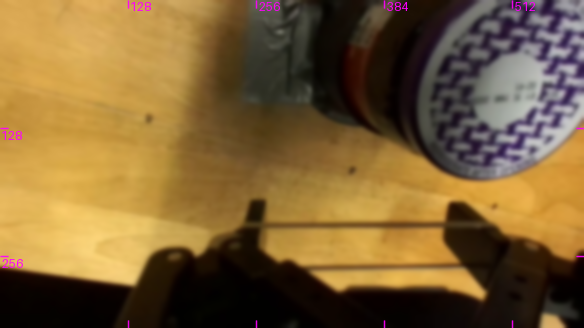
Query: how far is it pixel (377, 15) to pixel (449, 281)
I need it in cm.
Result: 27.4cm
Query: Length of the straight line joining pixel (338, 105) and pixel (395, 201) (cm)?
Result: 10.0cm
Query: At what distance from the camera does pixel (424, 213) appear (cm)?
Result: 29.0cm
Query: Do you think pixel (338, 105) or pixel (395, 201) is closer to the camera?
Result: Pixel (338, 105)
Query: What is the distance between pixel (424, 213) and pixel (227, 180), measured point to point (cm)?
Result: 17.0cm
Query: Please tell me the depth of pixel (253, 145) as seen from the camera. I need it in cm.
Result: 24.9cm
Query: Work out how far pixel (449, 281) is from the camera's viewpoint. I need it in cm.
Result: 32.2cm
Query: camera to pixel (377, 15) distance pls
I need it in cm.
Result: 14.7cm
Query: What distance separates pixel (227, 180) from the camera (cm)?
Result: 25.8cm
